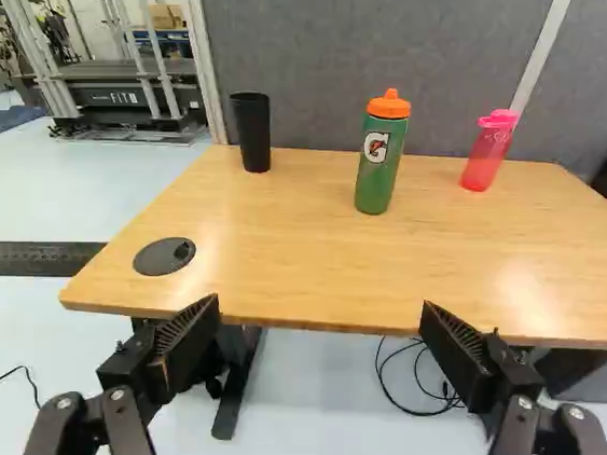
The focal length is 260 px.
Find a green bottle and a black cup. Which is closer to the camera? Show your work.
Green bottle: pixel (375, 166), depth ~ 45.2 cm
Black cup: pixel (251, 132), depth ~ 57.1 cm
Depths: 45.2 < 57.1
Closer to the camera: green bottle
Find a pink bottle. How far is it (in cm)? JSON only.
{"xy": [487, 152], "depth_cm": 54.9}
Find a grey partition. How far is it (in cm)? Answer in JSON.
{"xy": [373, 42], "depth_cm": 62.4}
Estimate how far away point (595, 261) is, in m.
0.429
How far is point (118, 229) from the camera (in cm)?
150.9
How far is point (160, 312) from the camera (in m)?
0.330
